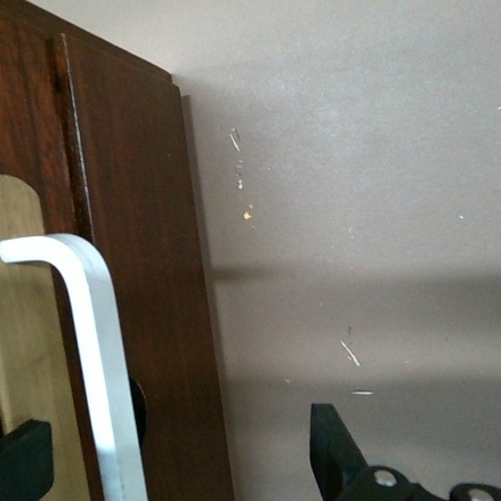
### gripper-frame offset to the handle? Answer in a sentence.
The hand-frame displacement from the fingertips to the handle is 2.6 cm left, 5.9 cm up and 3.1 cm back.

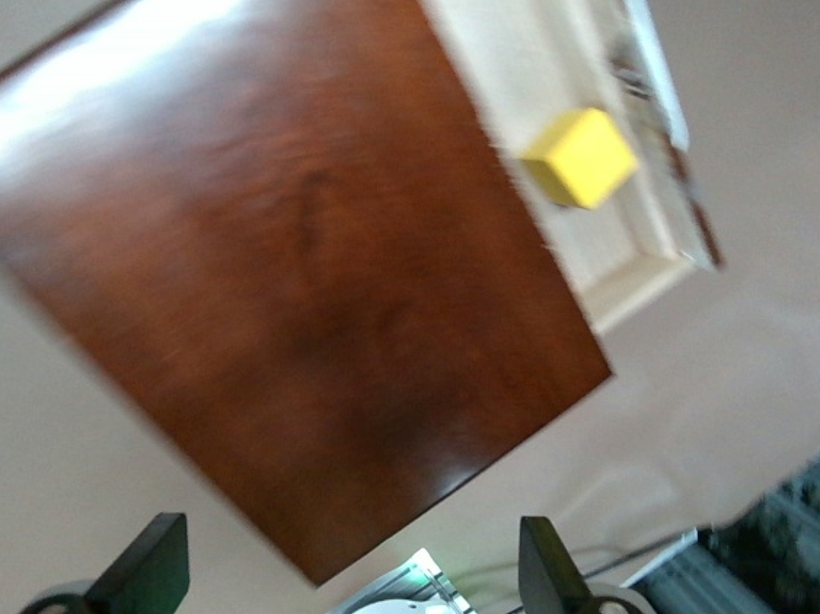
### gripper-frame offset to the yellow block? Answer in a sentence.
The hand-frame displacement from the fingertips to the yellow block is 14.2 cm right, 15.1 cm up and 23.9 cm forward.

